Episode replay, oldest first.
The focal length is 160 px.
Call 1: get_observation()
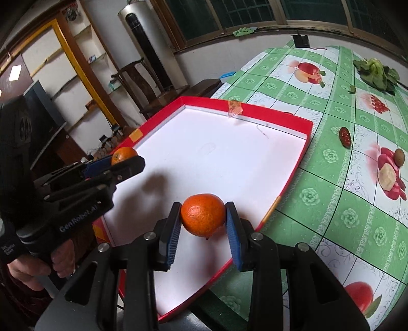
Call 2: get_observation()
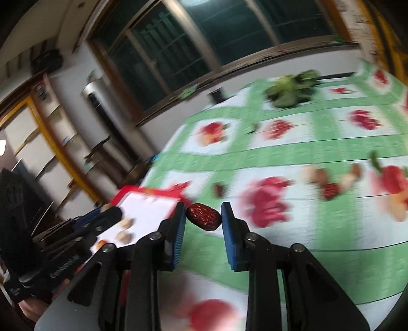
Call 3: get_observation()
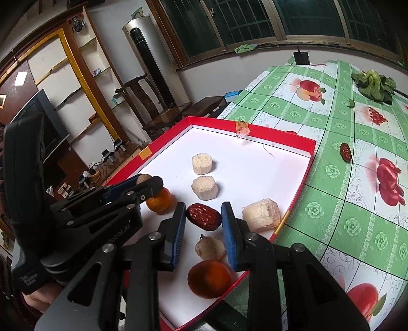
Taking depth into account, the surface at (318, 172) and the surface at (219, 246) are 15.1 centimetres apart.
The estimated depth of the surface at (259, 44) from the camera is 101.6 centimetres.
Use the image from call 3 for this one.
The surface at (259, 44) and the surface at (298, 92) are 123.6 centimetres apart.
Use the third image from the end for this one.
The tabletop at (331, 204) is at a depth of 11.0 centimetres.
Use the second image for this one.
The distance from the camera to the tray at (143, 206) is 33.7 centimetres.
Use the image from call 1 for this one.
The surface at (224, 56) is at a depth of 128.7 centimetres.
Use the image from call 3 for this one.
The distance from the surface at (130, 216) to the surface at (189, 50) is 211.0 centimetres.
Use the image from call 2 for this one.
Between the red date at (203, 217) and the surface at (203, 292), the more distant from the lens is the surface at (203, 292).
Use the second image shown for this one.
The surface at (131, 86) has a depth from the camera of 177.9 centimetres.
